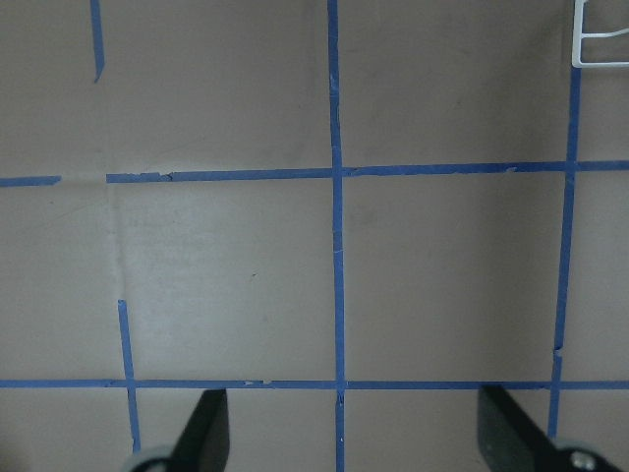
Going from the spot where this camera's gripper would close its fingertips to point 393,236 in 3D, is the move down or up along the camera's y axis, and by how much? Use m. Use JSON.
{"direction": "up", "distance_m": 0.057}

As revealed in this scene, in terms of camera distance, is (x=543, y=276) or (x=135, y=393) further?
(x=135, y=393)

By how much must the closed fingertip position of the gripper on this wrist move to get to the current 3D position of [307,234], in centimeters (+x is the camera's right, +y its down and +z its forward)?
(-2.2, -5.9, 33.4)

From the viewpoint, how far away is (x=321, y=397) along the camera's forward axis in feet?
1.726

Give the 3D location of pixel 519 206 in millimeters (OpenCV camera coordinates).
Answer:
(211, -31, 475)

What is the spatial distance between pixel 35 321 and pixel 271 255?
0.952 ft

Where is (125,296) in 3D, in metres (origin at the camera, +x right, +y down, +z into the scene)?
(-0.217, 0.069, 0.519)

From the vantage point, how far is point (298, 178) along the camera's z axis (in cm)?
48.4

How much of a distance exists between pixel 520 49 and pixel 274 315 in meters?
0.373

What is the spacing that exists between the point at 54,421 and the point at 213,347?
22.5 cm

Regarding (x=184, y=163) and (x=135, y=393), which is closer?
(x=184, y=163)

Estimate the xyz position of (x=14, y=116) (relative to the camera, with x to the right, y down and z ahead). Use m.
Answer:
(-0.326, -0.129, 0.490)

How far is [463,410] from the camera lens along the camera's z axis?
0.518 metres

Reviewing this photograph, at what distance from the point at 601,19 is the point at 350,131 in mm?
264

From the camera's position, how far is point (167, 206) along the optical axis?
498 mm

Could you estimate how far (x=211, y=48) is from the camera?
466 mm

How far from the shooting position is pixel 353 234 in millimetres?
491

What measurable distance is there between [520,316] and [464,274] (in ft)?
0.253

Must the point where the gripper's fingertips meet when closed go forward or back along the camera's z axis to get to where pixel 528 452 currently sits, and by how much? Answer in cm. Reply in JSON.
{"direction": "back", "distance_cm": 4.9}

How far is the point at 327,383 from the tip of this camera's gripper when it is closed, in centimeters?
37.9

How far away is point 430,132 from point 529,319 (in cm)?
22.9

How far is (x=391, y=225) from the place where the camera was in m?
0.487

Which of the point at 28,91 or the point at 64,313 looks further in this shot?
the point at 64,313

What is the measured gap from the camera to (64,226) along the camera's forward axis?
1.668 ft

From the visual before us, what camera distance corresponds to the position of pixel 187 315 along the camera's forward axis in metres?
0.518
